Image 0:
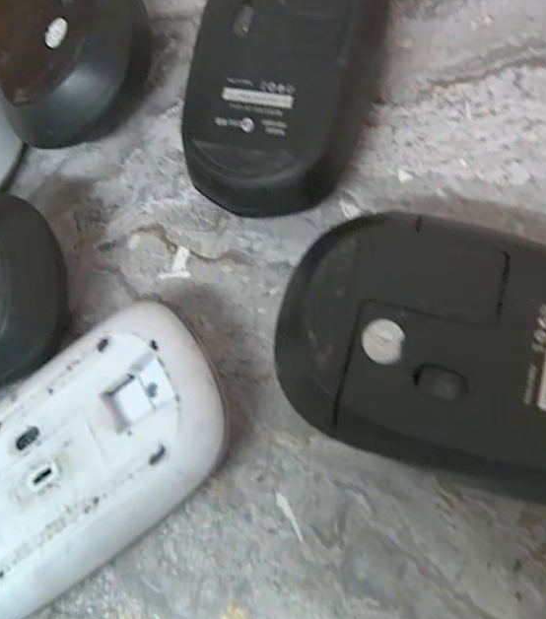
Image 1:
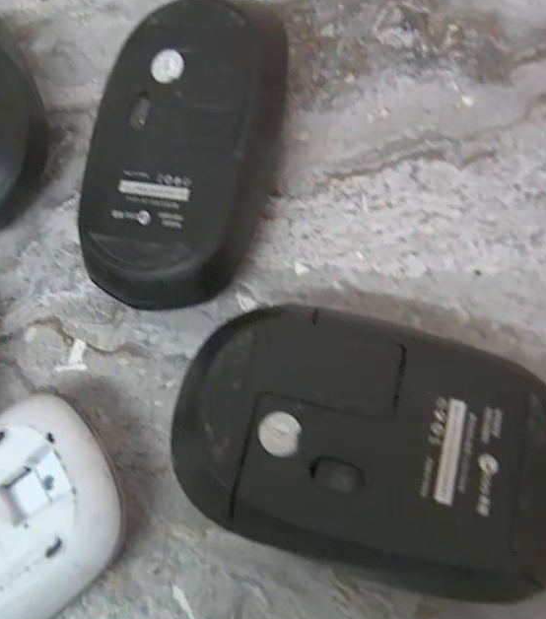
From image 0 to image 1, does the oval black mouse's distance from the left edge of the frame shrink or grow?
shrink
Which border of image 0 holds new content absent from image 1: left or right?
left
